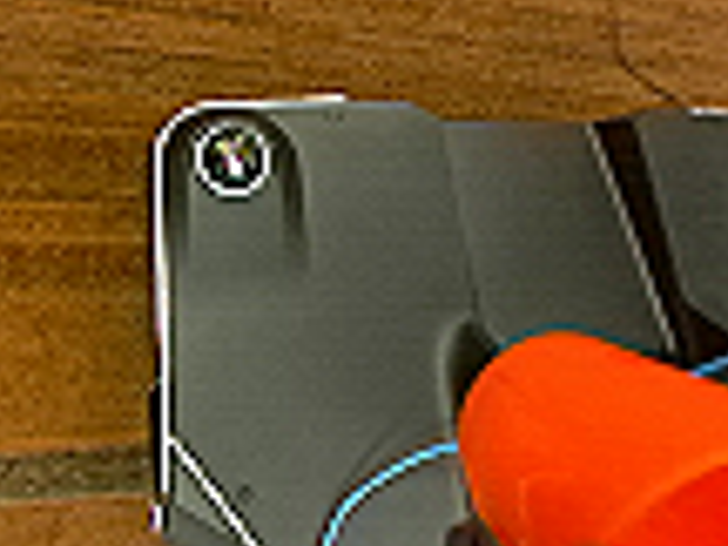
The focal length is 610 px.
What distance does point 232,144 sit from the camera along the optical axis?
0.453m

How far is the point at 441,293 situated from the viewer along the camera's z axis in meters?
0.461

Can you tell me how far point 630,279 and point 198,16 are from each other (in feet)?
1.915

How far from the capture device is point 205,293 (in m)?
0.434

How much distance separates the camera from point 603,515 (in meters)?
0.109

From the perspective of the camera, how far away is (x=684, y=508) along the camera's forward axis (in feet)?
0.504

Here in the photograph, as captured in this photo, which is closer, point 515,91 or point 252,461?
point 252,461

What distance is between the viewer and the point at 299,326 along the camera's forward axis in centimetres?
43.6

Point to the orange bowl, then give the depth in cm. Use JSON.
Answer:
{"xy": [677, 461], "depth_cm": 10.6}

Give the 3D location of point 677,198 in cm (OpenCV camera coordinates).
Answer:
(28.6, -6.8, 54.6)

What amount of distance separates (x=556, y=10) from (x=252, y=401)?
61.9cm

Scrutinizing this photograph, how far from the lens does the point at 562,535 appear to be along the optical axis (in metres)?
0.116

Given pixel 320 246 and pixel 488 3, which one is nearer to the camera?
pixel 320 246

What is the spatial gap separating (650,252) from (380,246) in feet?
0.846

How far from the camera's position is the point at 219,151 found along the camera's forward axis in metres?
0.451

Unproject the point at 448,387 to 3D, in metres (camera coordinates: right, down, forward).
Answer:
(0.061, 0.083, 0.438)

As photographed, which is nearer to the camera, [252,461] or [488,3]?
[252,461]

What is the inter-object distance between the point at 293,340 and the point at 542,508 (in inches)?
12.56
